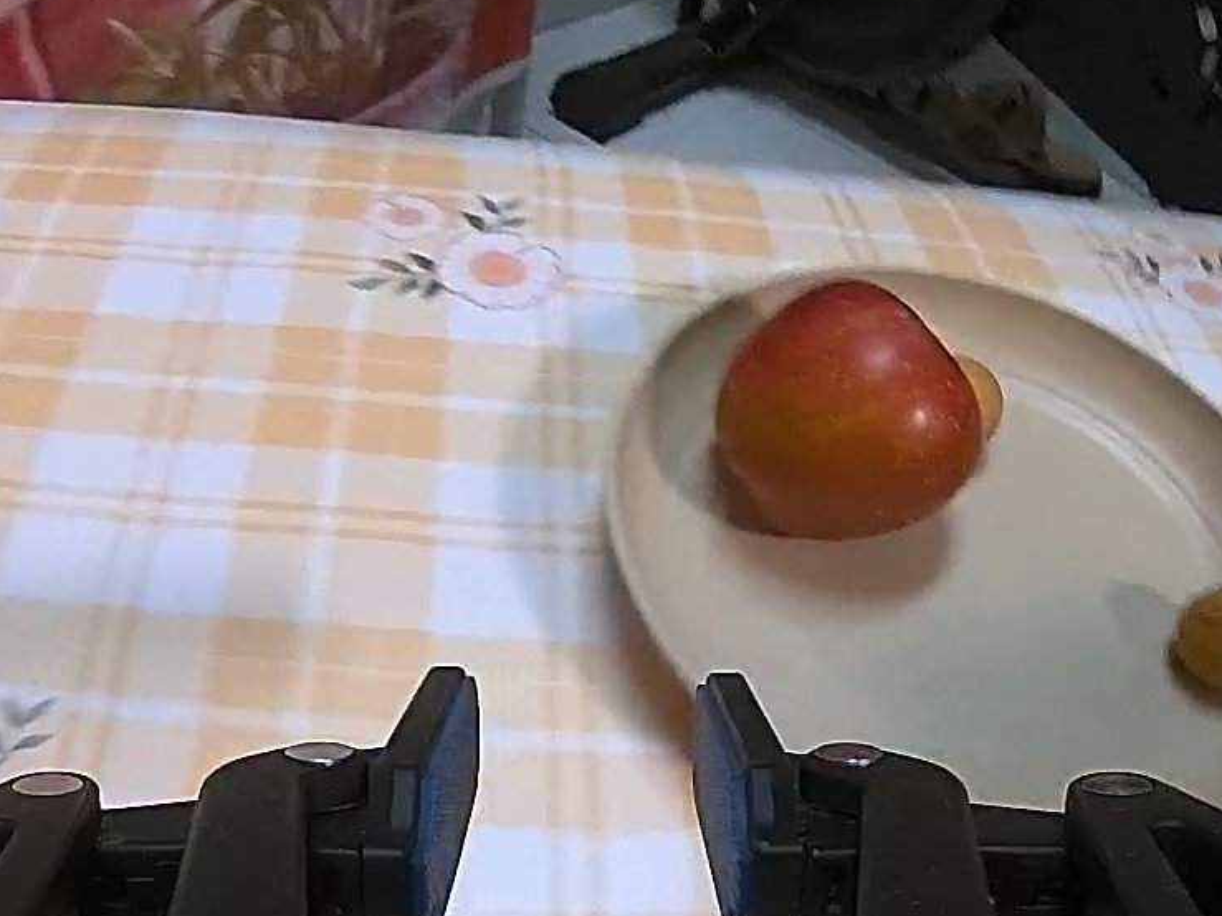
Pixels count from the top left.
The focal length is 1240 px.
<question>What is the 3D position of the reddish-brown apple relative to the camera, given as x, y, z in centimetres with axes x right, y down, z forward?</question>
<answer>(6.2, 0.2, 27.7)</answer>
